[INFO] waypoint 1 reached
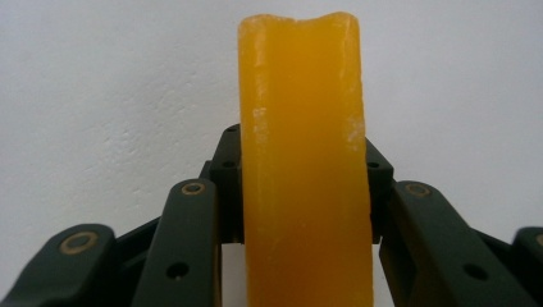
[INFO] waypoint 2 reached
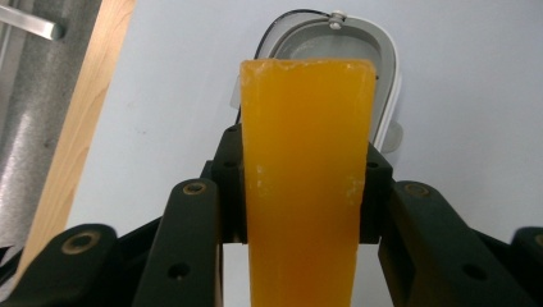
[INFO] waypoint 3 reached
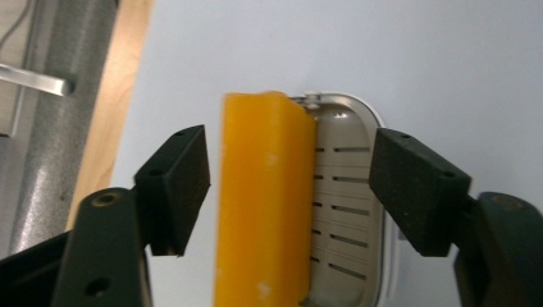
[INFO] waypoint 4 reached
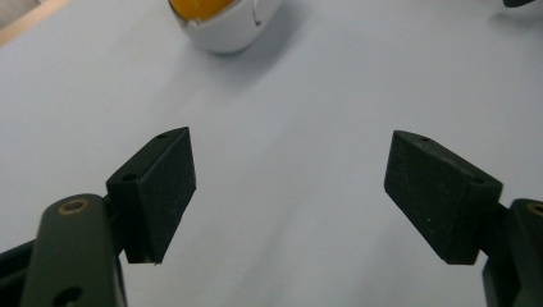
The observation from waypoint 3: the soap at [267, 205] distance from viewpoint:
12.4 cm
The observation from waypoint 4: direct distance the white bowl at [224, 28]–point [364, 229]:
18.9 cm
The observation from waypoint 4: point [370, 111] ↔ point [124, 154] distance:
21.0 cm
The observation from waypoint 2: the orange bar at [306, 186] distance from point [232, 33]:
20.4 cm
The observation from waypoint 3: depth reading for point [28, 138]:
124.4 cm
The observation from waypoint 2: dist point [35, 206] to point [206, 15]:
134.8 cm
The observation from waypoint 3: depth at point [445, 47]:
18.3 cm
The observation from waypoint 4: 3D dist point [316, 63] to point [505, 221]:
21.5 cm
